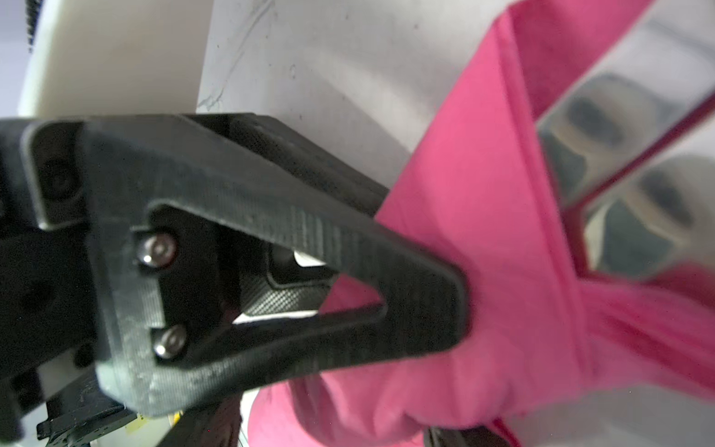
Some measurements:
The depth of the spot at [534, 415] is 82 mm.
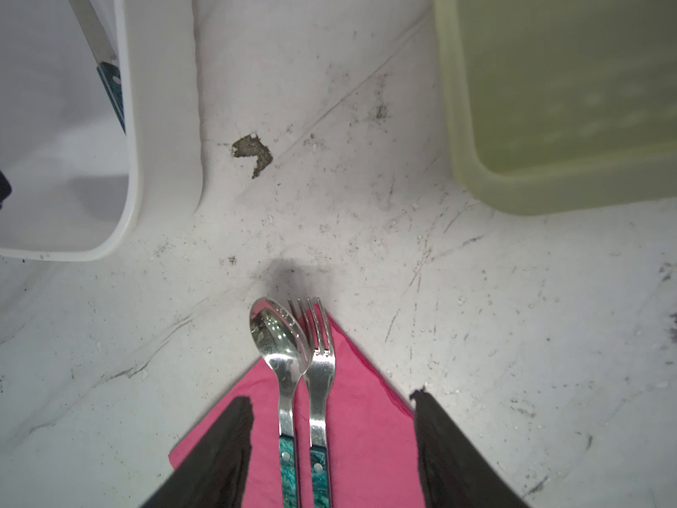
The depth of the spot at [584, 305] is 155 mm.
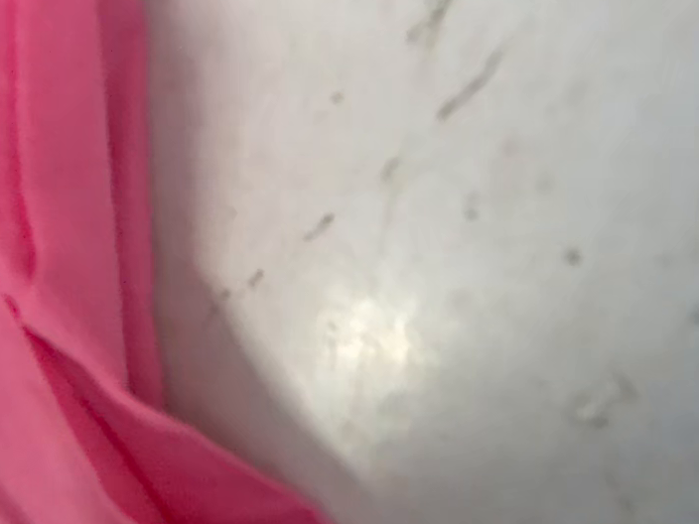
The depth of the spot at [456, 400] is 67 mm.
